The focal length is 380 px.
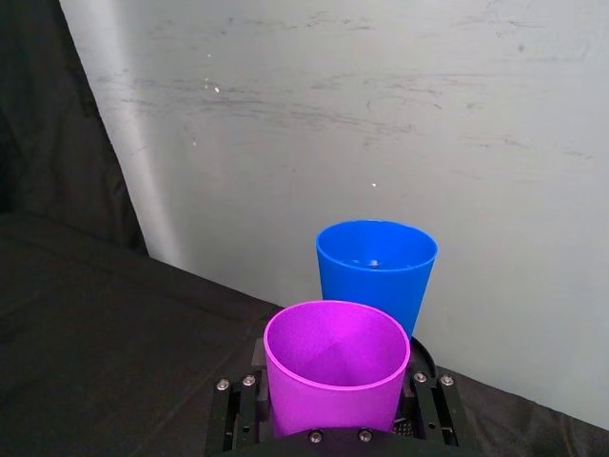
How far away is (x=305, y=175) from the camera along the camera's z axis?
682 millimetres

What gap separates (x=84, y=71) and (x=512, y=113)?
0.759 m

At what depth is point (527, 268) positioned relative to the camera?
0.548 meters

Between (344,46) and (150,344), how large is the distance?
1.551 ft

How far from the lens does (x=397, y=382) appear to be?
0.102 metres

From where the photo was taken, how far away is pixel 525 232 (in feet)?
1.730

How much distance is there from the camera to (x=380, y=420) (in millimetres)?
104

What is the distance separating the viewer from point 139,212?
3.127 ft

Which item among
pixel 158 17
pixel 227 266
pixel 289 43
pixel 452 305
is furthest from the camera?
pixel 227 266

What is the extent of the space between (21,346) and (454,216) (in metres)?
0.574

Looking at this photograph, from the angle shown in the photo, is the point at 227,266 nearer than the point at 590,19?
No

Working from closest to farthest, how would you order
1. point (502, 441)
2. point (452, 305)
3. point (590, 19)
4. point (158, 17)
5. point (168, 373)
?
point (502, 441)
point (168, 373)
point (590, 19)
point (452, 305)
point (158, 17)

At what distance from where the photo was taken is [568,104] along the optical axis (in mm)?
439

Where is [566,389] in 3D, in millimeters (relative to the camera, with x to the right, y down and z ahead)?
(428, 262, 603)

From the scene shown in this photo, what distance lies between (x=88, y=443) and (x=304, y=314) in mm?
272

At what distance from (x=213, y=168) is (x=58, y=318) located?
450mm

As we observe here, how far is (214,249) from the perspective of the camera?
0.932 meters

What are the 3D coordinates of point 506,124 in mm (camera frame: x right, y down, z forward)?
(263, -135, 482)

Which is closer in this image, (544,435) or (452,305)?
(544,435)

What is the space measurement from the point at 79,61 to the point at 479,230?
786mm

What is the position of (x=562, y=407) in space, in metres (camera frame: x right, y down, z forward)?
(0.435, 0.301, 0.623)

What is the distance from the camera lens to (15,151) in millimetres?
712

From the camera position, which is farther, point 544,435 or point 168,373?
point 168,373
